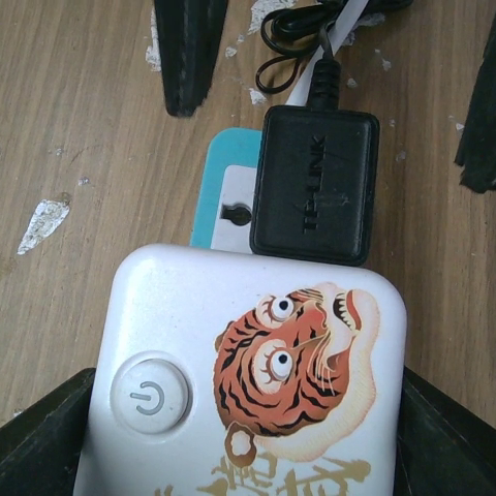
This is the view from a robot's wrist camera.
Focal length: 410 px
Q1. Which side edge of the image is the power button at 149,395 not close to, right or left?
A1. right

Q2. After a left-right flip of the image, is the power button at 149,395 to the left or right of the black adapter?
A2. right

